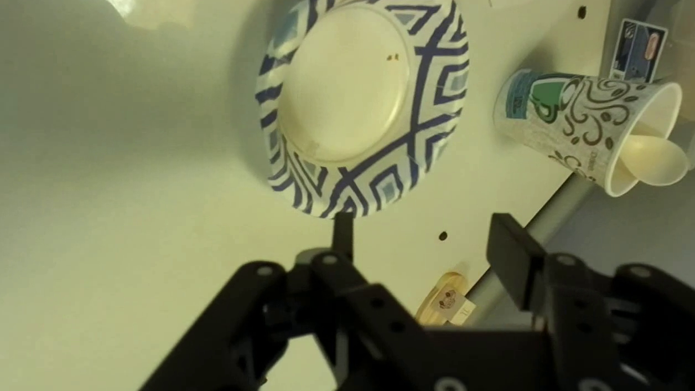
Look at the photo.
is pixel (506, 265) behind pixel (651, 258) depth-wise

no

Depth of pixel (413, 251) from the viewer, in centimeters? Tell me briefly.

39.3 cm.

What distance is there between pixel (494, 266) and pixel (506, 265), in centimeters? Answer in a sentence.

That's roughly 1.3 cm.

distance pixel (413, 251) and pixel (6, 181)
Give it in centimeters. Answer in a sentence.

That's roughly 30.8 cm.

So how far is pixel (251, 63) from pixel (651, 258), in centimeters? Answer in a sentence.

My estimate is 55.3 cm.

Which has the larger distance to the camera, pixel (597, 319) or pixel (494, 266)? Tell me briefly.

Farther: pixel (494, 266)

